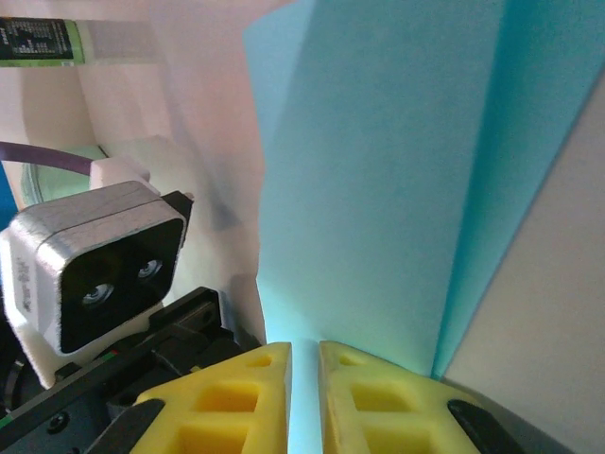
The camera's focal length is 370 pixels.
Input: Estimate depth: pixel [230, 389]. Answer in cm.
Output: Approximately 7.2 centimetres.
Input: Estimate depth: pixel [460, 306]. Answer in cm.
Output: Approximately 6.4 centimetres.
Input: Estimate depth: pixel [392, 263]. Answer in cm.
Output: Approximately 7.5 centimetres.
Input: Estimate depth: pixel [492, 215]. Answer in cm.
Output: Approximately 5.5 centimetres.
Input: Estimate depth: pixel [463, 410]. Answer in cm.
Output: Approximately 6.1 centimetres.
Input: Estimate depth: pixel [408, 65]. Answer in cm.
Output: Approximately 6.1 centimetres.
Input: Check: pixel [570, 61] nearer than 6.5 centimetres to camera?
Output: yes
